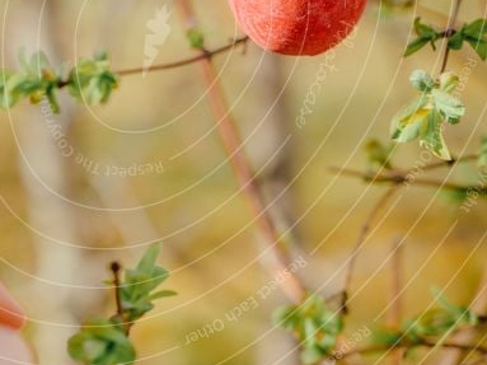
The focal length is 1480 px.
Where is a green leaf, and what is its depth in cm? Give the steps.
Position in the image: (429, 112)
Edges: (418, 141), (445, 73)
Span in the image = √((445 - 418)² + (141 - 73)²) = 73 px
True span ≈ 2.3 cm
Distance from the camera = focal length · true span / span in the image = 1480 · 2.3 / 73 = 46.6 cm
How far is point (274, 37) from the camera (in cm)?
47.8
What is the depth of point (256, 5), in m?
0.476
